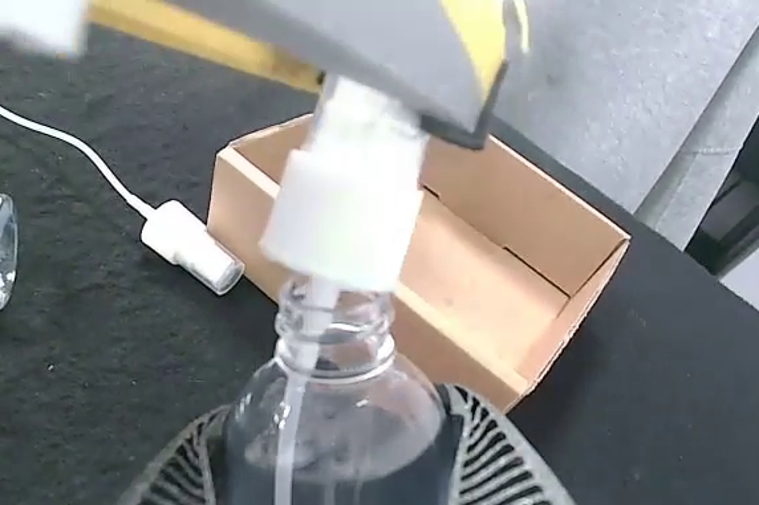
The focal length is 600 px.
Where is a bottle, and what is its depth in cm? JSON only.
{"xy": [366, 463], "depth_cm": 10.4}
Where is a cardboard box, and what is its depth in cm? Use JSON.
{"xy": [511, 259], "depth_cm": 33.9}
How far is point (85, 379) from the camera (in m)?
0.213
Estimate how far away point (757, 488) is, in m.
0.288
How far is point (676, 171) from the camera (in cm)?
57.7
